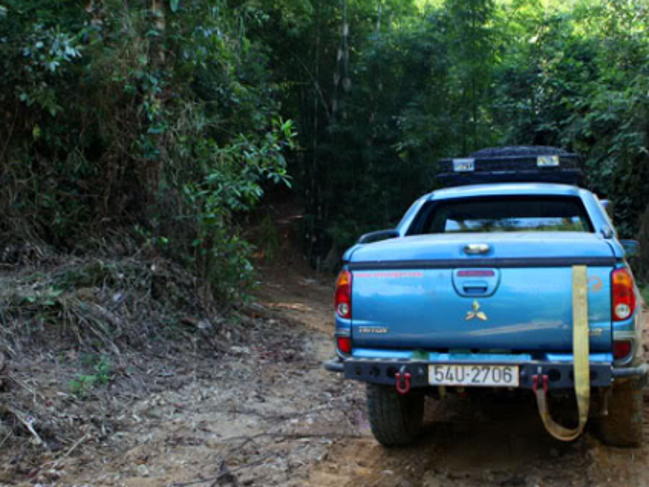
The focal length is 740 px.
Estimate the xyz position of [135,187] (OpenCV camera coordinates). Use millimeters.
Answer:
(-1879, -568, 7543)

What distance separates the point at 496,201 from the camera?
5.17m

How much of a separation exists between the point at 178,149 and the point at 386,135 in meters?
7.24

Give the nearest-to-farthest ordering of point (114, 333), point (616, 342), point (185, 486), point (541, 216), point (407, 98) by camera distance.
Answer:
point (616, 342), point (185, 486), point (541, 216), point (114, 333), point (407, 98)

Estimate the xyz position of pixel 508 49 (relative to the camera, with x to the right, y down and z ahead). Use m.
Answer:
(3.80, -3.99, 14.81)

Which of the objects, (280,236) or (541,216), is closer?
(541,216)

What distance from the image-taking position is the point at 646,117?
11.2 metres

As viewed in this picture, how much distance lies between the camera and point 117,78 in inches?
272

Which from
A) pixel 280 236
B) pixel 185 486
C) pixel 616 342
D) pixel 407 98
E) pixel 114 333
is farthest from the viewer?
pixel 280 236

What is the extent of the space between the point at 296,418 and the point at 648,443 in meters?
2.40

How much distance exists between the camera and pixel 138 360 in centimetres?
624

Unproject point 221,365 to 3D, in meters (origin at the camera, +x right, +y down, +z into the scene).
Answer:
(-0.91, 1.07, 6.76)

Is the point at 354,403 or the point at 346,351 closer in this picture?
the point at 346,351

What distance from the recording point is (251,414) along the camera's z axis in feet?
18.3

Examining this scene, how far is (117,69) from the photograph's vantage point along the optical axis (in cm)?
689

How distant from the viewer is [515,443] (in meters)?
4.67

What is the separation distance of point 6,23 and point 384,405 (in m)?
4.88

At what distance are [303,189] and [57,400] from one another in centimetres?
1157

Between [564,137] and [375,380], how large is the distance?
1005 centimetres

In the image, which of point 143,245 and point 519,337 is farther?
point 143,245

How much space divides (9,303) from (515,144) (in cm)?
1029

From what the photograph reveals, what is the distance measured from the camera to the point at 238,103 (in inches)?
340

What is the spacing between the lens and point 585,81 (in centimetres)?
1311
